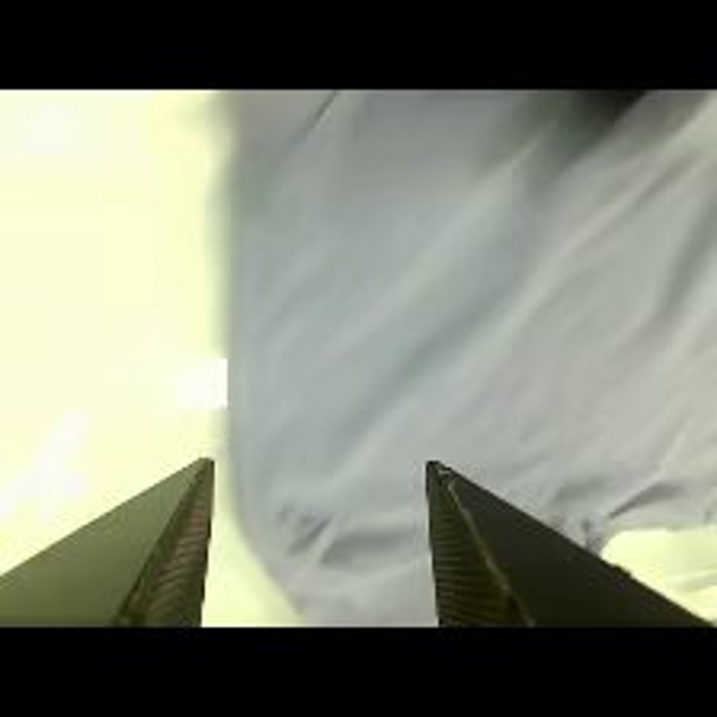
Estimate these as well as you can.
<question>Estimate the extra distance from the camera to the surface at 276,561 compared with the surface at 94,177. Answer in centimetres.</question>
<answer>12.4</answer>
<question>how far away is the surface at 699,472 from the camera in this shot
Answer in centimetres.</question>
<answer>43.3</answer>
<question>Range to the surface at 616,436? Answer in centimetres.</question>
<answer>37.1</answer>
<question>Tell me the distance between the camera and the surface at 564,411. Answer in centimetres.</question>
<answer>33.8</answer>
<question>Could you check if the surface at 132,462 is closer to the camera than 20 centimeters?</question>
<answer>No.</answer>
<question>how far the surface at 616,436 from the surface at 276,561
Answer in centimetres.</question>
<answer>17.5</answer>
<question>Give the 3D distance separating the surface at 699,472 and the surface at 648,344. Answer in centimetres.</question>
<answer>13.8</answer>
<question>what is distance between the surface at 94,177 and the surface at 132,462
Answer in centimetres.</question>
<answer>9.9</answer>
